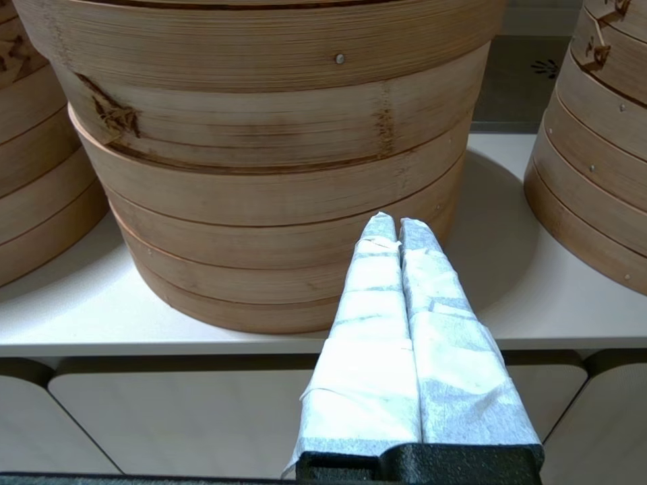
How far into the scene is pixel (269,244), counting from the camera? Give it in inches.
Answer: 9.1 inches
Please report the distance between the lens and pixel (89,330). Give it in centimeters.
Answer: 29.2 centimeters
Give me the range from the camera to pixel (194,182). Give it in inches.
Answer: 8.2 inches
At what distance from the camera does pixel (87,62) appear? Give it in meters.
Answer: 0.183 meters
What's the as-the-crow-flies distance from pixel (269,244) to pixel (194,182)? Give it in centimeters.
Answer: 4.9 centimeters
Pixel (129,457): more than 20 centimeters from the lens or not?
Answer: Yes
